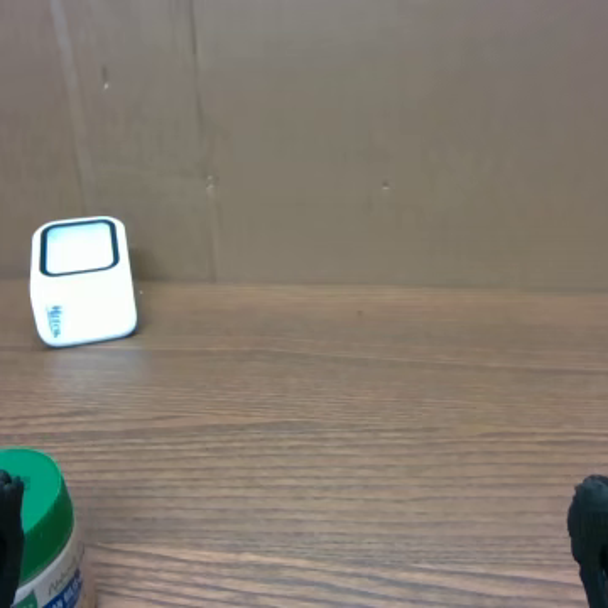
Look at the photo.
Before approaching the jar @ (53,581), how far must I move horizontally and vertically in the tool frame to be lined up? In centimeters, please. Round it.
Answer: It's 11 centimeters to the left and 13 centimeters down in the gripper's frame.
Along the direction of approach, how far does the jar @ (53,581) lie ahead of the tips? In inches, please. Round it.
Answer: Still 3 inches.
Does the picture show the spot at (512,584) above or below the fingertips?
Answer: The spot at (512,584) appears below the fingertips in the picture.
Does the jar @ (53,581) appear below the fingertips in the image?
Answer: Yes.
